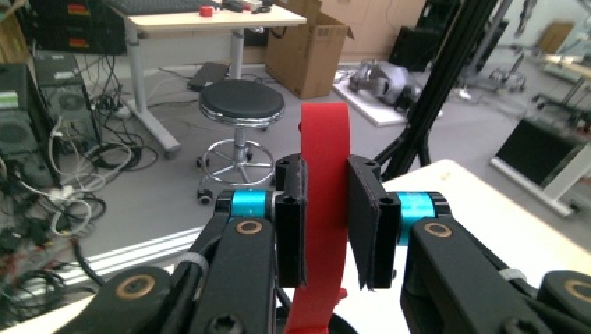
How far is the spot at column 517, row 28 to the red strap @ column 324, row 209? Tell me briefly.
About 455 cm.
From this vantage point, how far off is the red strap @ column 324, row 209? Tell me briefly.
Somewhere near 9 cm.
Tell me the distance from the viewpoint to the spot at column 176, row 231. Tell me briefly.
It's roughly 116 cm from the lens.
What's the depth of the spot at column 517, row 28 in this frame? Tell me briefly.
Maybe 348 cm.
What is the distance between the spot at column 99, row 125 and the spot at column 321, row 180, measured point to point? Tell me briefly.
It's about 170 cm.
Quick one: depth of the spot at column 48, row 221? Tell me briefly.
About 107 cm.
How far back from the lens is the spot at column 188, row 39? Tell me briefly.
It's roughly 211 cm from the lens.
